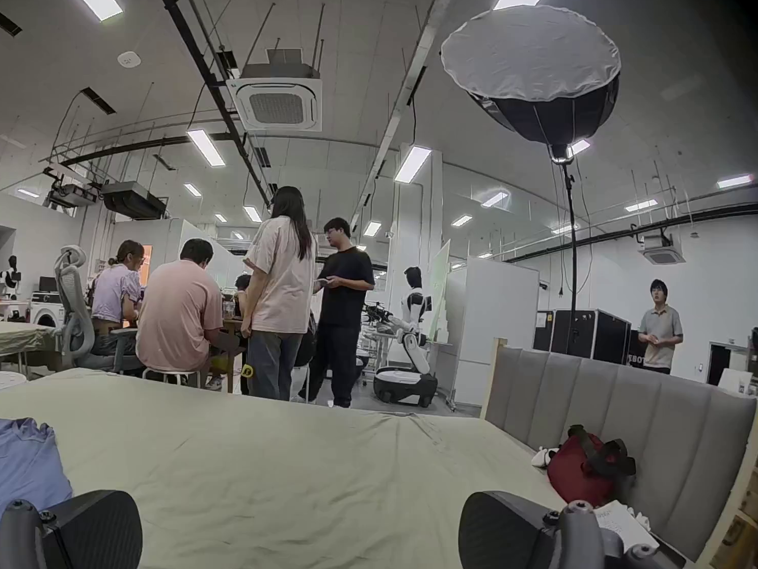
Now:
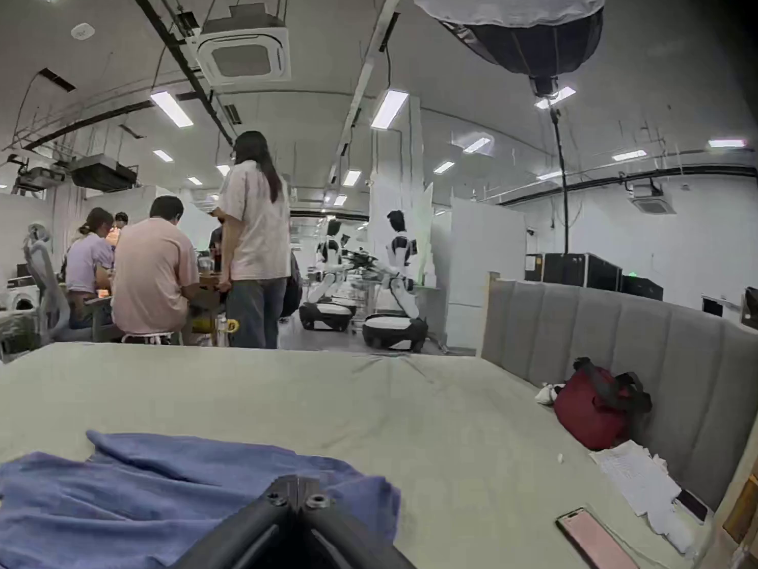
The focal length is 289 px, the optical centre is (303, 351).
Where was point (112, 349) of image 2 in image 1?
[137, 385]
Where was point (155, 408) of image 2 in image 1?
[182, 450]
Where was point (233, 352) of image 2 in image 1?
[251, 402]
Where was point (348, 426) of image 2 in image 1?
[358, 483]
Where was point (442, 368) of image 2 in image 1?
[447, 429]
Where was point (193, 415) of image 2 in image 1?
[218, 461]
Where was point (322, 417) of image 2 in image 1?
[334, 473]
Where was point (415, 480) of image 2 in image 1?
[413, 534]
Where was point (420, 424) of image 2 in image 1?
[421, 484]
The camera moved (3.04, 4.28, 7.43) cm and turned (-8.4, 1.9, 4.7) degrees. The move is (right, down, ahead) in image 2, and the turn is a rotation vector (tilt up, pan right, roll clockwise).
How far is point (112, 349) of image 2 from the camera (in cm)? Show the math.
Match in image 1: (137, 385)
Lens distortion: too large to triangulate
Depth by eye: about 103.7 cm
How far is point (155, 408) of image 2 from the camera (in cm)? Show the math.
Match in image 1: (182, 450)
Lens distortion: too large to triangulate
Depth by eye: about 58.2 cm
